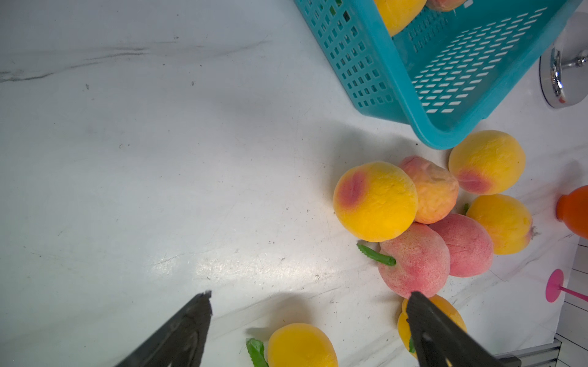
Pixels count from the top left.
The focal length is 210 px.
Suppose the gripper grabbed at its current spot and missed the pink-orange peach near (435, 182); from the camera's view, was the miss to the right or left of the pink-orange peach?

left

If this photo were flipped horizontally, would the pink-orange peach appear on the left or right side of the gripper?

left

